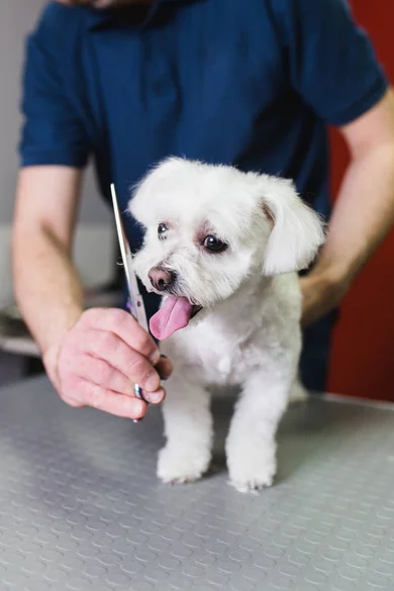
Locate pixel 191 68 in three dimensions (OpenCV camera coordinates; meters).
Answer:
(-0.01, -0.36, 1.00)

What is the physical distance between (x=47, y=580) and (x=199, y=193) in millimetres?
419

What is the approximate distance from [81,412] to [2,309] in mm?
1076

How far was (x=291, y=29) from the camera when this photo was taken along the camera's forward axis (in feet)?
3.21

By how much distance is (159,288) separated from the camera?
657 mm

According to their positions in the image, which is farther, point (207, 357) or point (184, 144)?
point (184, 144)

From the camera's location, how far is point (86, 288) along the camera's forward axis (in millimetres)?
2432

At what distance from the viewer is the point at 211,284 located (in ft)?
2.26

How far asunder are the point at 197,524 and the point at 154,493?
0.09 m

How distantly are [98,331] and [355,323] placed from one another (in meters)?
1.92

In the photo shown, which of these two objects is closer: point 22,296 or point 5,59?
point 22,296

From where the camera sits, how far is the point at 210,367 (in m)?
0.80

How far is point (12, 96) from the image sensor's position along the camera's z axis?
7.49 feet

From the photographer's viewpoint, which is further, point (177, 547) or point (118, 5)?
point (118, 5)

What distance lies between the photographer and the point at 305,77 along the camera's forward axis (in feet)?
3.34

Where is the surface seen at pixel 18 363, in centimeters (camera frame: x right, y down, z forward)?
(-57, 22, 201)

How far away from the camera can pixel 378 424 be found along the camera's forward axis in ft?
3.50

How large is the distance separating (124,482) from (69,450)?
14cm

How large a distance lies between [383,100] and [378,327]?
1439mm

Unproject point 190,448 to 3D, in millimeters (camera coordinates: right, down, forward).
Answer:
(-9, 200, 820)

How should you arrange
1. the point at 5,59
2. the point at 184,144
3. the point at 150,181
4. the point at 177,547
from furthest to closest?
1. the point at 5,59
2. the point at 184,144
3. the point at 150,181
4. the point at 177,547

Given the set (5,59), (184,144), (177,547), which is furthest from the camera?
(5,59)

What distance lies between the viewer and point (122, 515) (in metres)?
0.71
